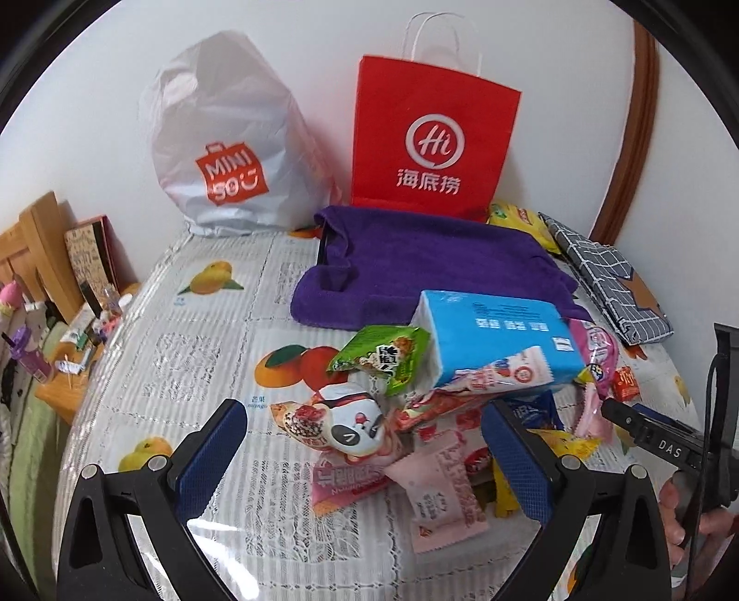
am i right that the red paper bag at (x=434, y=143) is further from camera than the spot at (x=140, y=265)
no

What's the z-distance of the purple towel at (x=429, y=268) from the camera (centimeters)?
36.3 cm

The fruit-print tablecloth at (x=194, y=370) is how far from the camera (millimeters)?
225 mm

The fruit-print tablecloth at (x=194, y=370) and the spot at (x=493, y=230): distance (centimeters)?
46.2 cm

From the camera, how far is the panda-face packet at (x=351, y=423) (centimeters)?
14.8 cm

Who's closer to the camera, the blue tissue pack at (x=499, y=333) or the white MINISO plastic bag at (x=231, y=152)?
the blue tissue pack

